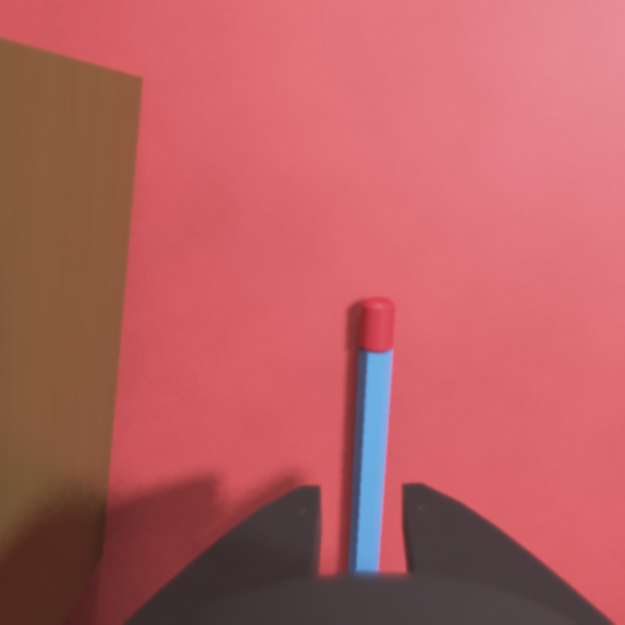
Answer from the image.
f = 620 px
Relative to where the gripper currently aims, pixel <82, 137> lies 4 cm left and 6 cm up.
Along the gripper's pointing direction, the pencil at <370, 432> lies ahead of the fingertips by 3 cm.
